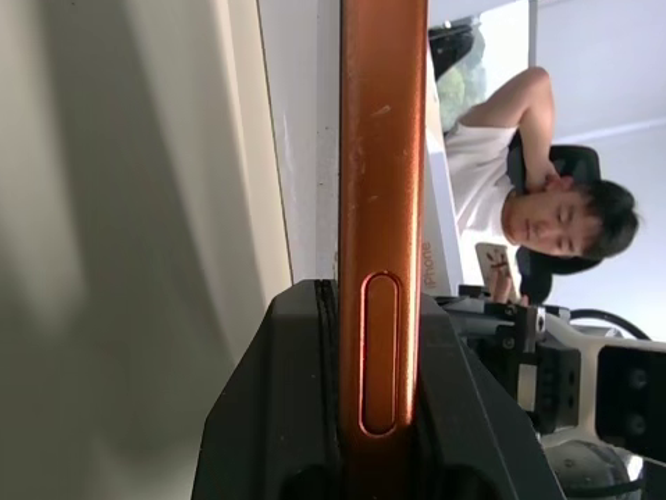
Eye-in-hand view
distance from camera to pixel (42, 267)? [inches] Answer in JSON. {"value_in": 3.6}
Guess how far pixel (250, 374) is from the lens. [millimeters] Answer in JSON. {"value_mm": 70}
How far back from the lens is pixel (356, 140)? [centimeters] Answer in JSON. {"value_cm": 6.4}
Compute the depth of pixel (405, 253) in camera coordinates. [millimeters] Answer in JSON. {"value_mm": 64}
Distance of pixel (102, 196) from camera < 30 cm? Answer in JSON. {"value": true}
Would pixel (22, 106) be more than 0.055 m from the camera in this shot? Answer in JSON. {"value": true}
